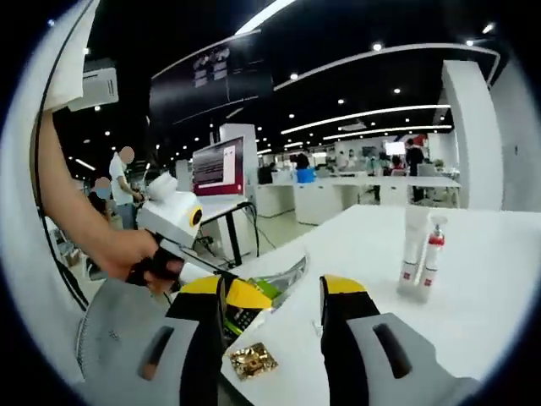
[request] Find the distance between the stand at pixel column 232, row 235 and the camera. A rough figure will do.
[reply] 33 inches.
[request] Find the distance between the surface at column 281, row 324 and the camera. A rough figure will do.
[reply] 11 inches.
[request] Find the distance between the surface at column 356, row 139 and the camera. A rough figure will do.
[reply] 192 inches.
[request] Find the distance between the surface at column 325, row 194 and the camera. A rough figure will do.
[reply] 112 inches.
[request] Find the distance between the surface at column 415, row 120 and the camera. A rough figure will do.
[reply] 152 inches.
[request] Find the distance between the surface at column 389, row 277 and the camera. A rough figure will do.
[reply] 14 inches.
